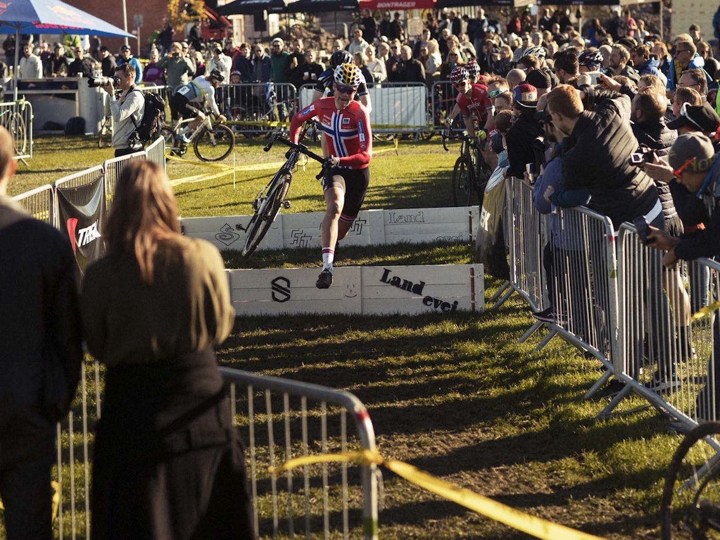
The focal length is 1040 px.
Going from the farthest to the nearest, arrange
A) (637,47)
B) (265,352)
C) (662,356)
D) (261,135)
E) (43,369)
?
(261,135)
(637,47)
(265,352)
(662,356)
(43,369)

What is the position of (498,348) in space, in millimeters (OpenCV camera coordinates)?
(1148, 650, 8603)

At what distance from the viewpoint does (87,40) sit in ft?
141

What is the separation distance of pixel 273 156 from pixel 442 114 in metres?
5.00

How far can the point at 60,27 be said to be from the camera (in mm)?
22132

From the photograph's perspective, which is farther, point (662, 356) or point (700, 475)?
point (662, 356)

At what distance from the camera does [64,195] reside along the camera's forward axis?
31.0ft

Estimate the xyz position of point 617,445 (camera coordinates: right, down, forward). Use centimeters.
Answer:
(158, 108, 636)

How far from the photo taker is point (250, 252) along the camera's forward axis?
11595 millimetres

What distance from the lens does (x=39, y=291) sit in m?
3.79

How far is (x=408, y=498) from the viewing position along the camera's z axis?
18.8ft

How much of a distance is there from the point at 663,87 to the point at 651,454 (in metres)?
4.49

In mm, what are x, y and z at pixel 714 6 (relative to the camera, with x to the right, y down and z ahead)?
(12863, -9579, 37585)

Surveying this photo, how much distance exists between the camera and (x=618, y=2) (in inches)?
1302

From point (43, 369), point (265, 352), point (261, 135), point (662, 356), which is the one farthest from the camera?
point (261, 135)

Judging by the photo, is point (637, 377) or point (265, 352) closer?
point (637, 377)

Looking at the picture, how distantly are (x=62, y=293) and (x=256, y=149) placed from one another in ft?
62.5

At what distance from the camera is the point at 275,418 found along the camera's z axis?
6.96m

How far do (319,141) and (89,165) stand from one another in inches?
208

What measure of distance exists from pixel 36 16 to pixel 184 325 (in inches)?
699

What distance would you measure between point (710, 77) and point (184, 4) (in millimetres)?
45903

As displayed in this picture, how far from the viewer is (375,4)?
3168 centimetres
